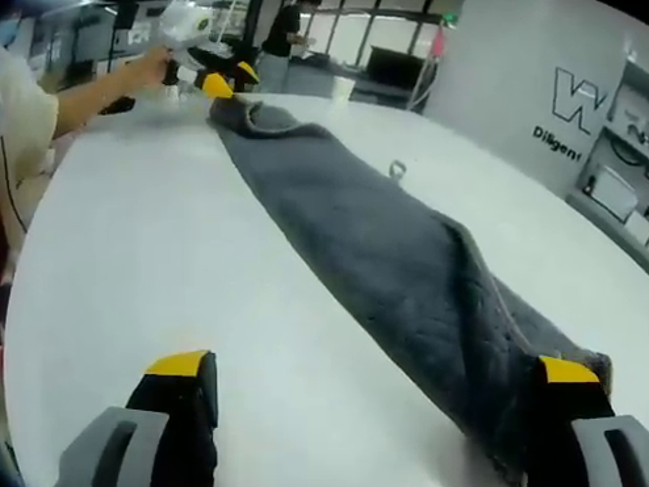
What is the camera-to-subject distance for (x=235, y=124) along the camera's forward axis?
1.389 feet

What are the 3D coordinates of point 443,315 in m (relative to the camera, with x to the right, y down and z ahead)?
(0.086, 0.054, 0.186)

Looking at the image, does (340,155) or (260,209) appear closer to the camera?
(260,209)

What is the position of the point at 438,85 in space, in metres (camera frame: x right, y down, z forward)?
(1.093, -1.587, 2.291)

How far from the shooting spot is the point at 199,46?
0.33 meters

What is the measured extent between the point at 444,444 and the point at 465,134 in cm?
281.6

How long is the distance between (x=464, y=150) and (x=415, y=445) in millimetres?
825

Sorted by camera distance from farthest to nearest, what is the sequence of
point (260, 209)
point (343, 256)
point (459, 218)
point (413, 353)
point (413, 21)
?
point (413, 21)
point (459, 218)
point (260, 209)
point (343, 256)
point (413, 353)

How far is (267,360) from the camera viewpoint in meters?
0.15

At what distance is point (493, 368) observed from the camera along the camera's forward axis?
0.458ft

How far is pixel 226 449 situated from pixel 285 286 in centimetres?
12.1

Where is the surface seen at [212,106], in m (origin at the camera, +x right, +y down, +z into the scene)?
(-0.238, -0.271, 0.485)

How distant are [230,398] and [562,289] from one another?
0.39m

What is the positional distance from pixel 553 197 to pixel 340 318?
849 millimetres

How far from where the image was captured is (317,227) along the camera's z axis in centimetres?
25.0

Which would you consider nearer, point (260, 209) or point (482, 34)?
point (260, 209)

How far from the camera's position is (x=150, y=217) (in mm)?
222

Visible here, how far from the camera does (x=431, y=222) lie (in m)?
0.29

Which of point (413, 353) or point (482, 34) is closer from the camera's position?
point (413, 353)

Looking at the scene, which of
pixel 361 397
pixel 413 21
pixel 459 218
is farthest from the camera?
pixel 413 21

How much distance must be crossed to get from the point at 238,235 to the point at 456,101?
2.77 meters

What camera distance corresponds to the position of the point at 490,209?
0.41 metres

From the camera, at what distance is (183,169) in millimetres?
299
